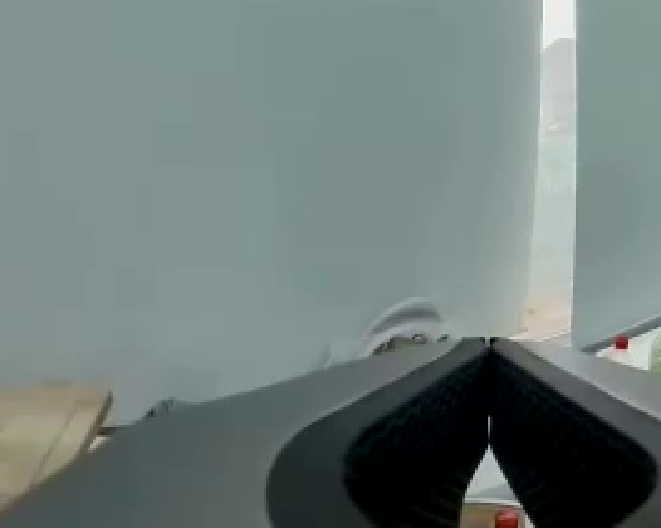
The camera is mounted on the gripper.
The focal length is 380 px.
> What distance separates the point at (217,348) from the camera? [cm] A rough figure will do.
It's 83 cm away.
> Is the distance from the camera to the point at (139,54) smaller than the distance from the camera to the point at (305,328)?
Yes.
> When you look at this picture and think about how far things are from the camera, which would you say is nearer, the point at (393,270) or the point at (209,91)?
The point at (209,91), I think.
